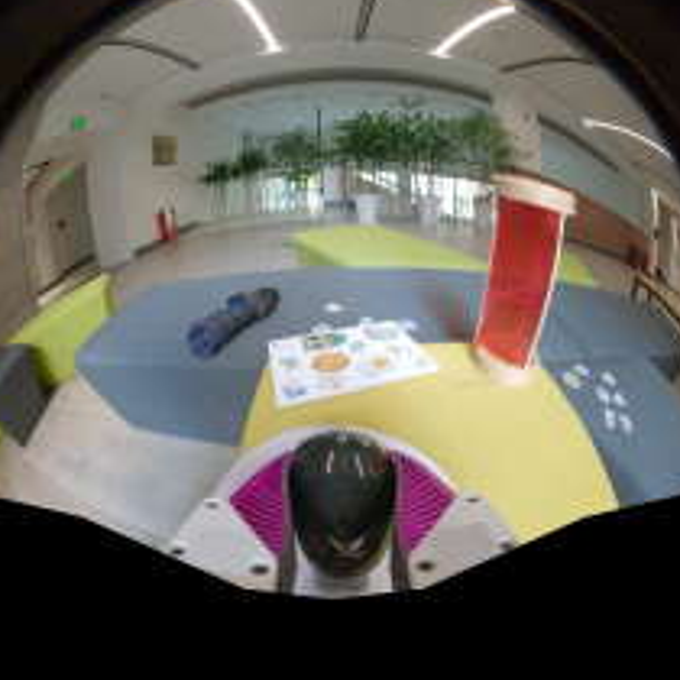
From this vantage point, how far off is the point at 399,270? It's 82 centimeters away.
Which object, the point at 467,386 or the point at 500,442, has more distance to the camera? The point at 467,386, I'd say.
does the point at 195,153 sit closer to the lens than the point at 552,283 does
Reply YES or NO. NO
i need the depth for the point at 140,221 Roughly 355 centimeters from the viewpoint.
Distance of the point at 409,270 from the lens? About 82 centimeters from the camera.
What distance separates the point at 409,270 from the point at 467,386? Straight line: 56 centimeters.
